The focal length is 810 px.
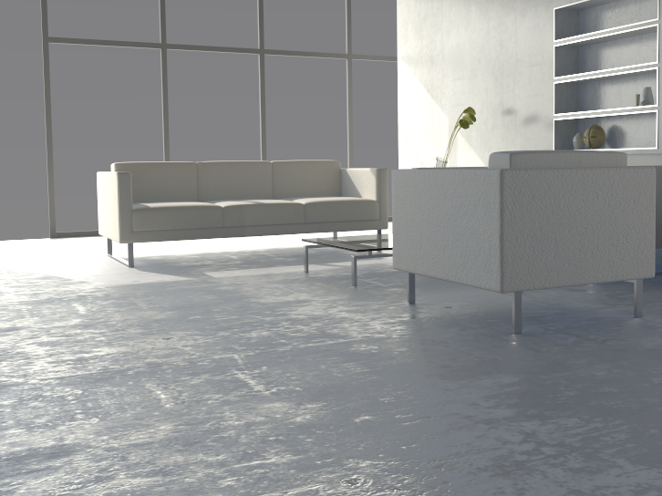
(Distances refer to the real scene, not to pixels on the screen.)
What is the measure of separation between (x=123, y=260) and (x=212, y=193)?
2.81ft

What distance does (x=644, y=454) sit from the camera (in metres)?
1.68

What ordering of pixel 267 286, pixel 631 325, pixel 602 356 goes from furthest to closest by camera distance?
pixel 267 286, pixel 631 325, pixel 602 356

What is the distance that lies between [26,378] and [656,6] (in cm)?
424

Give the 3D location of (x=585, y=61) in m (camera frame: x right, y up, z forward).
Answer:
(1.76, 1.29, 5.47)

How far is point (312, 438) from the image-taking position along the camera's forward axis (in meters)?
1.85

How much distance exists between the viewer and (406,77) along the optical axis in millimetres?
7300

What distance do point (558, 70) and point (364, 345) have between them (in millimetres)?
3436

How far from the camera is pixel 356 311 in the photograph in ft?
11.2

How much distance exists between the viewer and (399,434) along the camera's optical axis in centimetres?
185

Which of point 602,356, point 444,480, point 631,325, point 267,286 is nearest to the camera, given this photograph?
point 444,480

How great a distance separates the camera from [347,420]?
1.96m

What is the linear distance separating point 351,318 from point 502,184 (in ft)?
2.82

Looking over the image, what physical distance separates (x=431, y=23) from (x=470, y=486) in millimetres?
5849

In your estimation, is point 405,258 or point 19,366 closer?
point 19,366

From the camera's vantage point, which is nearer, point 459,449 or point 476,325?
point 459,449

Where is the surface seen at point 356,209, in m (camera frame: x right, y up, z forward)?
(0.18, 0.27, 5.67)

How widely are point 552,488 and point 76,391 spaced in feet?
4.44

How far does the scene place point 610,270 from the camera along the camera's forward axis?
303cm

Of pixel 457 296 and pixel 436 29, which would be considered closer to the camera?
pixel 457 296

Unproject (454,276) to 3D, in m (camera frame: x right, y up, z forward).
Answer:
(0.47, -0.11, 3.09)

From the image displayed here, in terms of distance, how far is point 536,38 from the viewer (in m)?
5.61

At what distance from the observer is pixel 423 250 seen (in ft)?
10.8
